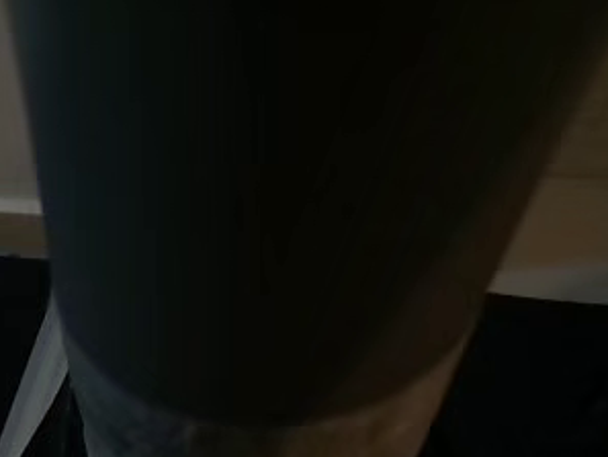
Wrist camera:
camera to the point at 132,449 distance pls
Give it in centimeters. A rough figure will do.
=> 6 cm.
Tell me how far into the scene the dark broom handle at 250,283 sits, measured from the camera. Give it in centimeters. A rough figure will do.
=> 5 cm.
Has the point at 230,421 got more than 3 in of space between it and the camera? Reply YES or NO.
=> NO.
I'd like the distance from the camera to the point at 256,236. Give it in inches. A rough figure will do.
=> 2 in.
